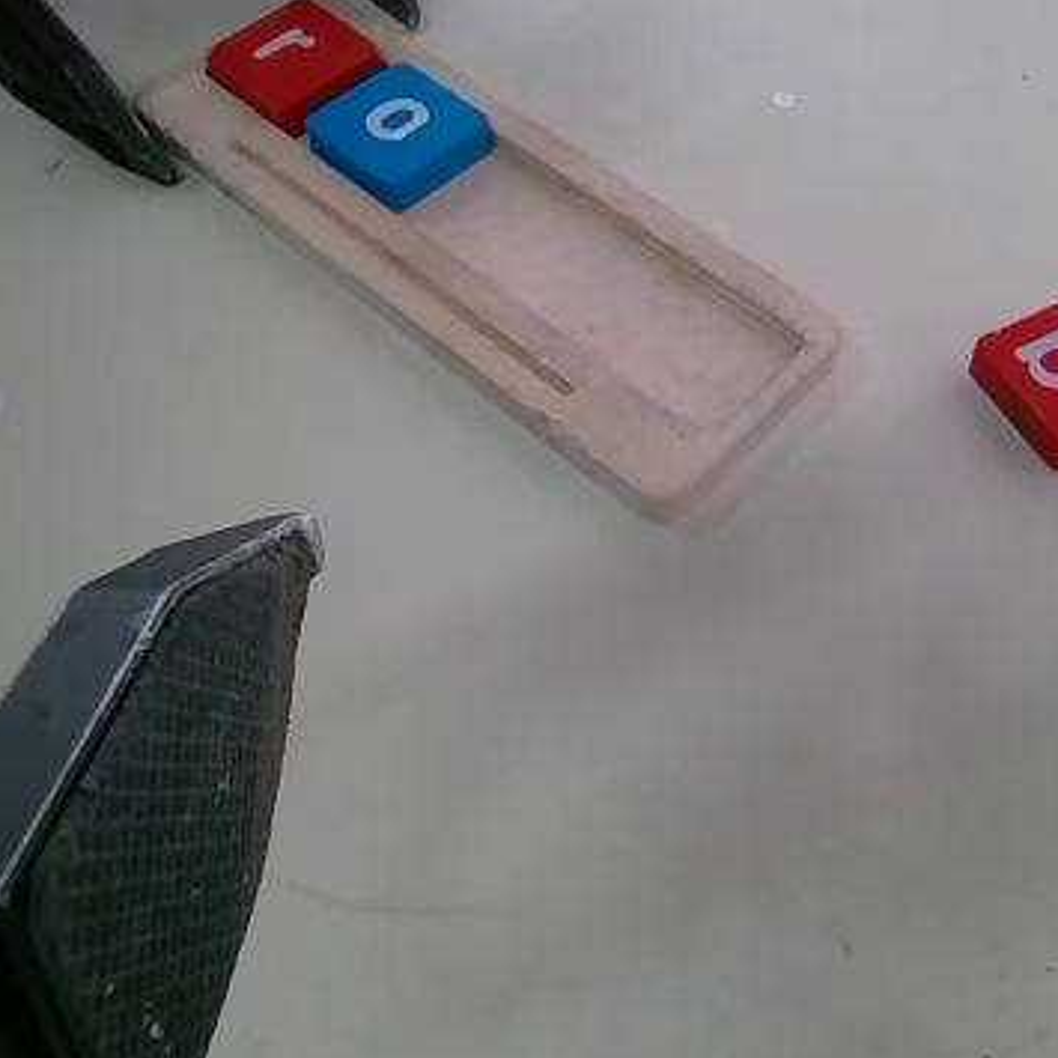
### Guess how far the blue block is from the lens. Use meters. Return JSON.
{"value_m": 0.262}

### the blue block broader than 0.01 meters
Return JSON.
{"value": true}

